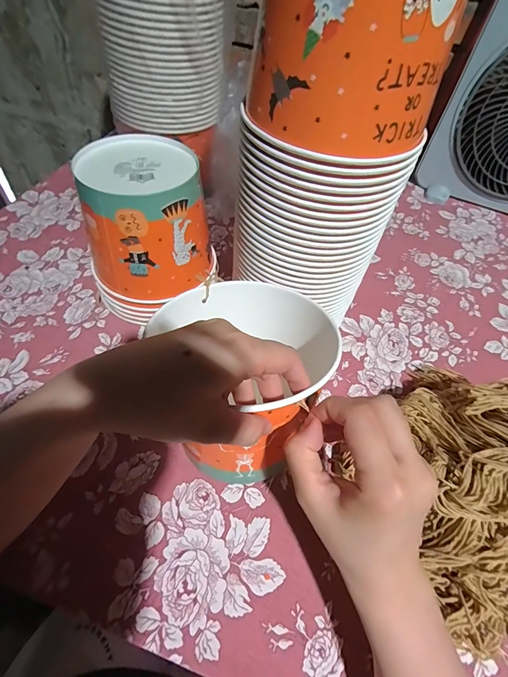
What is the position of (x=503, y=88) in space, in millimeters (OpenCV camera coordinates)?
(411, -412, 563)

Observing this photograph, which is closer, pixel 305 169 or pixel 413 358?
pixel 305 169

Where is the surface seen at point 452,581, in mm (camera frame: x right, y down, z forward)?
(177, 217, 305)

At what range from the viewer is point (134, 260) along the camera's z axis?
38.4 centimetres

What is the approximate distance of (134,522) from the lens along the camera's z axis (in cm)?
33.3

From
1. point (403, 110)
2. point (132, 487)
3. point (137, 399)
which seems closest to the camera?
point (137, 399)

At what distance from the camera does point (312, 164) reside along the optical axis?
0.274 m

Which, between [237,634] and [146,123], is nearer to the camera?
[237,634]

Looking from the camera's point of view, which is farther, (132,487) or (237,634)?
(132,487)

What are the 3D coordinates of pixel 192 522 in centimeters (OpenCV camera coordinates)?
(-6.0, 18.0, 33.6)

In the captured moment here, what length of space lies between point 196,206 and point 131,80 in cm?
23.2

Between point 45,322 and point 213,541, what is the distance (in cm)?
34.7

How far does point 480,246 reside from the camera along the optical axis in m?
0.634

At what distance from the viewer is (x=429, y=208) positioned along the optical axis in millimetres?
691

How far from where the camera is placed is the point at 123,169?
1.228 feet

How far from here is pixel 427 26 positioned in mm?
213

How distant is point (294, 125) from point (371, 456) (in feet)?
0.785

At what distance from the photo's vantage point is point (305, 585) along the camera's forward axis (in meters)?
0.312

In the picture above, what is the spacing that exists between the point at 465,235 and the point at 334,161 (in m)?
0.510

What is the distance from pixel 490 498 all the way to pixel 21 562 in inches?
16.09

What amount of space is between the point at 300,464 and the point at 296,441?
0.049ft

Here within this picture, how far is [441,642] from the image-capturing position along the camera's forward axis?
220mm

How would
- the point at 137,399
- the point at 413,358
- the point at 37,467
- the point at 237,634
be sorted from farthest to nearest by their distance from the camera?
the point at 413,358 > the point at 237,634 > the point at 37,467 > the point at 137,399
